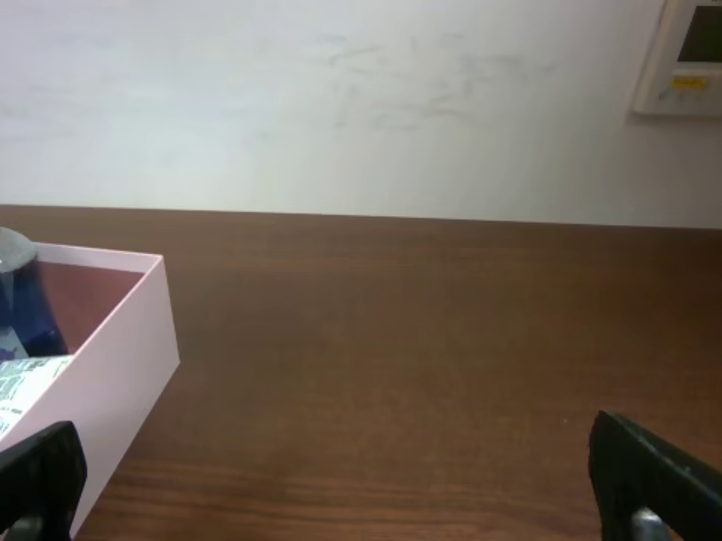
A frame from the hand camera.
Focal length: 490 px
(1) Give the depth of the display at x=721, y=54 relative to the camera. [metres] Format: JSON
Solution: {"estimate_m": 0.540}
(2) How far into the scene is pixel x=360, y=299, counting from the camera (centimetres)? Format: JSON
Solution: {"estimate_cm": 45.7}
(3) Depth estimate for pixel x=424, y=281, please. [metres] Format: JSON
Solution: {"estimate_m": 0.494}
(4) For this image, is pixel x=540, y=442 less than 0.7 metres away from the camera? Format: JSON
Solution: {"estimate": true}
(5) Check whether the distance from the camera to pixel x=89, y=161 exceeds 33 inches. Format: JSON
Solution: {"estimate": false}
